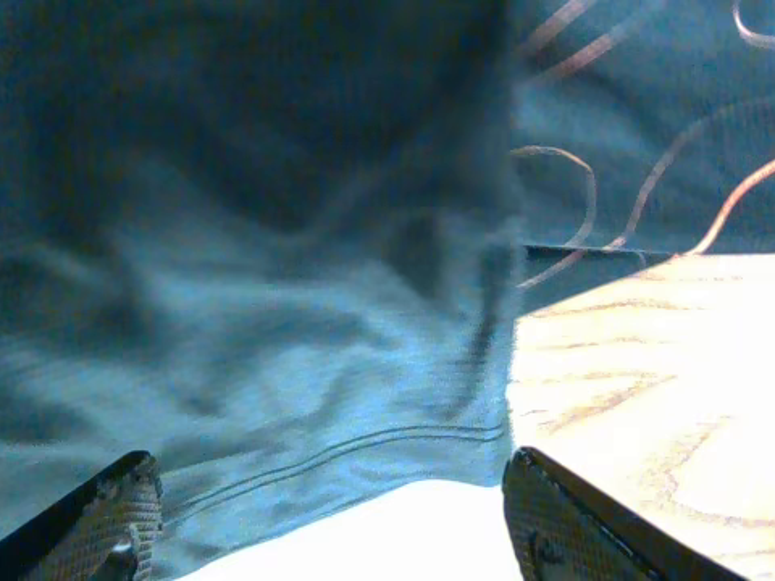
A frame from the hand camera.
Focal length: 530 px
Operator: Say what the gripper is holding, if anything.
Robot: Nothing appears to be held between the gripper's fingers.
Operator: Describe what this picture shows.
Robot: Dark blue-green fabric with a double-stitched edge lies on a pale wood-grain surface, with more dark fabric bearing thin curved light lines at the right and two dark ridged gripper fingers at the bottom corners.
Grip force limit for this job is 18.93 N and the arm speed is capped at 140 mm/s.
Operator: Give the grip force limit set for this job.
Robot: 18.93 N
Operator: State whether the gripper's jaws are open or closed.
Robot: The jaws are open, with a wide gap between them.
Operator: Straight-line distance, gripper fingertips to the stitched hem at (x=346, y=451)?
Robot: Around 2.0 inches
